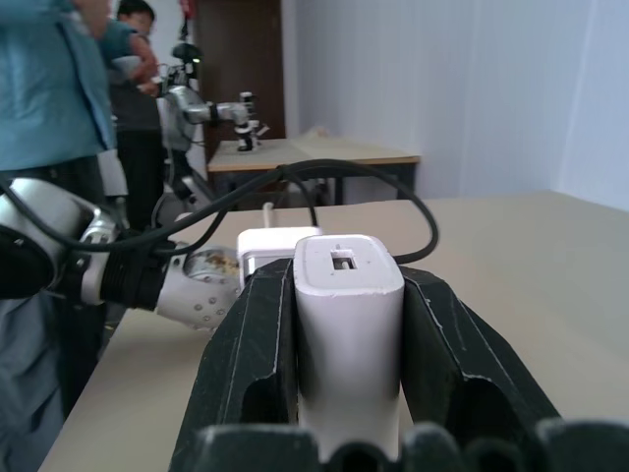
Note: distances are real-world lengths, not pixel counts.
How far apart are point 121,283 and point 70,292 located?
0.112 ft

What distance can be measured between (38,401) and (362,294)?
110.9 centimetres

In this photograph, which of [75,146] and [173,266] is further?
[75,146]

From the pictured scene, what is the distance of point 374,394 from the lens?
7.9 cm

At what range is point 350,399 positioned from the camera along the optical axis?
0.079 metres

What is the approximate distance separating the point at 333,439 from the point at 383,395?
0.052 feet

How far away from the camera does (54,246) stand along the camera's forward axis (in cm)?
25.2

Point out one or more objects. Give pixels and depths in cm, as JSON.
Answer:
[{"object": "white charger", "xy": [349, 316], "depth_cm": 7.2}, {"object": "person", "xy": [49, 99], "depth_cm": 86.3}]

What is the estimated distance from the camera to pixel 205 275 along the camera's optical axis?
0.287 metres

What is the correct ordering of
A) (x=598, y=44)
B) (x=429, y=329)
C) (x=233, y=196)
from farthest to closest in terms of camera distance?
1. (x=598, y=44)
2. (x=233, y=196)
3. (x=429, y=329)

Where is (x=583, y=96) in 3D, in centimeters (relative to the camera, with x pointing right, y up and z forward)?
(54.7, 27.7, 76.7)

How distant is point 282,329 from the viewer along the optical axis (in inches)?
2.50

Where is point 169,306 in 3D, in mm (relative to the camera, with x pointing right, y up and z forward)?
(-102, -52, 282)

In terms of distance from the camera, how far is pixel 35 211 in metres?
0.249

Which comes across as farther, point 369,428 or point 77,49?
point 77,49

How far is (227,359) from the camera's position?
5.9cm

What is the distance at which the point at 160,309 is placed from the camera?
283mm
